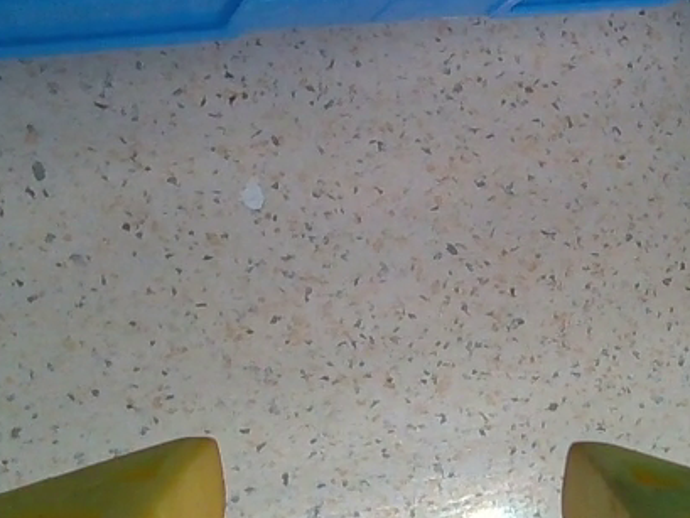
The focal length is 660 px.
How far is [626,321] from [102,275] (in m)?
0.195

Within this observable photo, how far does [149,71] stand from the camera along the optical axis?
0.205m

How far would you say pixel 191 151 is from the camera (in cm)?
21.0

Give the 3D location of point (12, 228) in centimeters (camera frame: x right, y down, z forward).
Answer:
(-9.8, -0.9, 19.8)

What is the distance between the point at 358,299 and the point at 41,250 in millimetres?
100

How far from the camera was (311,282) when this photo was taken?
22.2 cm

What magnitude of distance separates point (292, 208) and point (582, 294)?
0.387 ft

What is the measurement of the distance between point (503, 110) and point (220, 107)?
10.2 centimetres

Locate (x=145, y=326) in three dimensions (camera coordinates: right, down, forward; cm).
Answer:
(-6.2, 2.1, 20.9)

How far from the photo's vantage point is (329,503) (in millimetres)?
228

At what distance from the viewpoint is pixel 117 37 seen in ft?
0.577

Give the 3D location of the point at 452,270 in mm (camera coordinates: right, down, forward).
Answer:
(39, 4, 236)

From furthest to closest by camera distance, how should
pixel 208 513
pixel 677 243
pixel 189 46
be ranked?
pixel 677 243, pixel 189 46, pixel 208 513

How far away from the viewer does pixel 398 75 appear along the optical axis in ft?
0.743

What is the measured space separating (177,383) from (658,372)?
7.39 inches

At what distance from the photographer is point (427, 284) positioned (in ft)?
0.765

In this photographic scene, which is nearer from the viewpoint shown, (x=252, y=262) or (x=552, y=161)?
(x=252, y=262)

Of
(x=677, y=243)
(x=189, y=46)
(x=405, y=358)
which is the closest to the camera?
(x=189, y=46)

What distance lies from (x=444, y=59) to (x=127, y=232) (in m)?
0.123

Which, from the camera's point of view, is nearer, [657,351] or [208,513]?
[208,513]

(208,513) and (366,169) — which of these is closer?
(208,513)

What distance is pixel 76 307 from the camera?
0.204 meters

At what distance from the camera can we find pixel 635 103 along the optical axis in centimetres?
25.3
